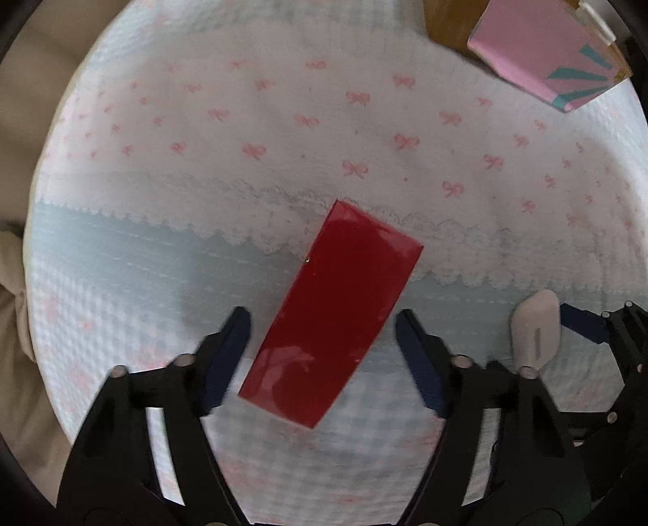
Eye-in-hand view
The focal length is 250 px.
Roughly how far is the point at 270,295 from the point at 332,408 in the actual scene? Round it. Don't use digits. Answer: seven centimetres
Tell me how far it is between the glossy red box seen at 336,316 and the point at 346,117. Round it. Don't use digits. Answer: ten centimetres
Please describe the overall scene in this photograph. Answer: A glossy red rectangular object lies on a round surface covered with a pale cloth patterned with bows and checks. Black gripper fingers extend from the lower edge of the image, and a small white object lies to the right. Part of a pink and teal item is visible in the upper right corner.
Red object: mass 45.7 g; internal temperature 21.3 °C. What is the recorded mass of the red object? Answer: 45.7 g
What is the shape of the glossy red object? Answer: The glossy red object is rectangular.
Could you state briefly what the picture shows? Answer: The picture shows a gripper positioned above a round, cloth-covered surface on which a shiny red object and a few other items rest.
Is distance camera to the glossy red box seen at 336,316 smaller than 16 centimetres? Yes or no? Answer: yes
